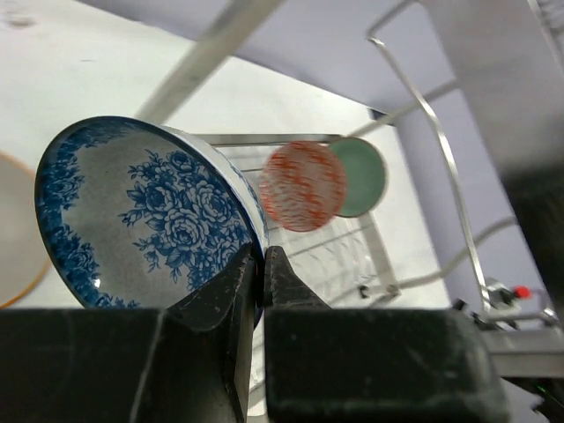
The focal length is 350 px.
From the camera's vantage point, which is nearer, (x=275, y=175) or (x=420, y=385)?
(x=420, y=385)

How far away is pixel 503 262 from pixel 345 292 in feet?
1.547

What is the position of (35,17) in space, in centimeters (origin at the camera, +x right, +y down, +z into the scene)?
(-26.1, -21.5, 37.3)

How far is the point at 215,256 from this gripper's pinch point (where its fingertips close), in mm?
31

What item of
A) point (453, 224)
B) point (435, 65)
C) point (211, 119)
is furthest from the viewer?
point (453, 224)

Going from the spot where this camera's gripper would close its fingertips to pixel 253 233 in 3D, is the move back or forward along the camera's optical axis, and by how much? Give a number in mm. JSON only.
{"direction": "back", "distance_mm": 22}

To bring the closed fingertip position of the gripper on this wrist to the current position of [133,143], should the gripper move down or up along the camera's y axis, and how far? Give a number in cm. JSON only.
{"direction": "up", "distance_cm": 4.8}

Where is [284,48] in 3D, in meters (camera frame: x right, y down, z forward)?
(0.015, -0.288, 0.595)

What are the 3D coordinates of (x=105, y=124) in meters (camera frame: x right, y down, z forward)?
(-0.070, -0.037, 0.141)

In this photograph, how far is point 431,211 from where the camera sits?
914mm

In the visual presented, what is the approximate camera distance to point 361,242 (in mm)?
660

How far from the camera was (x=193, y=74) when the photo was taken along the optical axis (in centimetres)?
22.5

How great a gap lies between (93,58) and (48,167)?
0.320 metres

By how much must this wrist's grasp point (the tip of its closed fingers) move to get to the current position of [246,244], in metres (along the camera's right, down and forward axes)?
(-0.006, -0.005, -0.010)

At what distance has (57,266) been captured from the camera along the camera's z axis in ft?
0.546

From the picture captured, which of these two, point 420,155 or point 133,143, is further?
point 420,155

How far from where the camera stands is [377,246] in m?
0.589

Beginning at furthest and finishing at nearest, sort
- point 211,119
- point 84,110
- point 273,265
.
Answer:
1. point 211,119
2. point 84,110
3. point 273,265

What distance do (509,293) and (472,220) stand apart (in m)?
0.356

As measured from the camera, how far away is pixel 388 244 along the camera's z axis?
0.729 m

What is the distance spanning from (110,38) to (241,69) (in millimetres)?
211

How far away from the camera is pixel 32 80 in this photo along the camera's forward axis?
0.351 m

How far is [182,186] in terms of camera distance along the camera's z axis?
6.43 inches

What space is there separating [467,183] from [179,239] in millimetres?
867

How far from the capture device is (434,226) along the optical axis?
2.985ft

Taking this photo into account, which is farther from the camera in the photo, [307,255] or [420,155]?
[420,155]

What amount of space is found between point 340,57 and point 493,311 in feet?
1.686
